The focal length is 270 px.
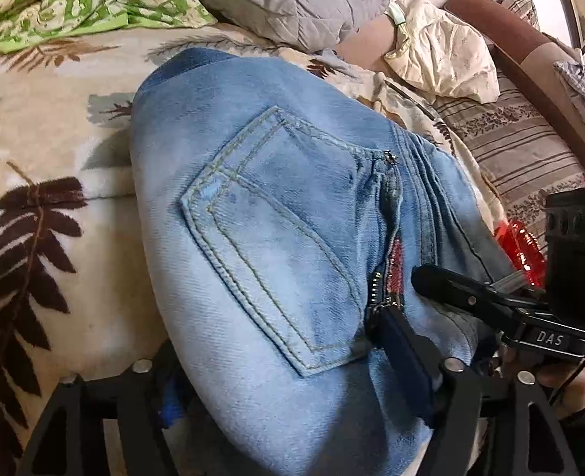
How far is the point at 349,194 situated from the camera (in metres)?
0.117

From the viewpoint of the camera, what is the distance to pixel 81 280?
94 mm

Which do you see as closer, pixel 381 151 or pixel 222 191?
pixel 222 191

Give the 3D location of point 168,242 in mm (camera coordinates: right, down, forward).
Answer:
(-36, 1, 73)

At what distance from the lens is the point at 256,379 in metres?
0.064

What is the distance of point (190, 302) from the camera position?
6.8cm

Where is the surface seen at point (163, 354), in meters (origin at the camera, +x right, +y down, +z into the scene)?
(-0.043, 0.039, 0.078)

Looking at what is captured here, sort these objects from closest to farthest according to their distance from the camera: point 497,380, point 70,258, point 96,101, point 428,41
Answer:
point 497,380 → point 70,258 → point 96,101 → point 428,41

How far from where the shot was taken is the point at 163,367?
0.237ft

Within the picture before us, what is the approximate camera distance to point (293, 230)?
8.9 centimetres

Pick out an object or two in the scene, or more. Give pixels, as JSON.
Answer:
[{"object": "striped sofa", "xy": [530, 147]}]

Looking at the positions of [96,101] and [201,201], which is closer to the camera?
[201,201]

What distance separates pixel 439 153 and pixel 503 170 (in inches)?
18.51

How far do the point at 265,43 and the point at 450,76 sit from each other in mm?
527

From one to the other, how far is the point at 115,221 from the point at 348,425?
0.133 metres

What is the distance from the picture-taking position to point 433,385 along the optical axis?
2.43 inches

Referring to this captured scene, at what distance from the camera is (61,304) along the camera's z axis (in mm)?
84

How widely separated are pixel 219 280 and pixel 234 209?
0.073ft
